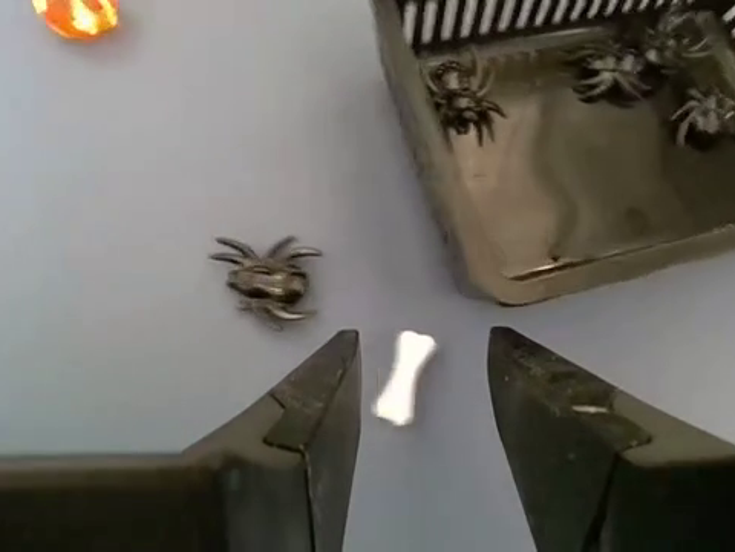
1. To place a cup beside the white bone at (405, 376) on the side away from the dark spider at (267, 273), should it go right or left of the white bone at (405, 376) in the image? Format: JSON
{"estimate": "right"}
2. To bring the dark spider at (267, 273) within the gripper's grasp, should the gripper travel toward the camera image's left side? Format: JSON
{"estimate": "yes"}
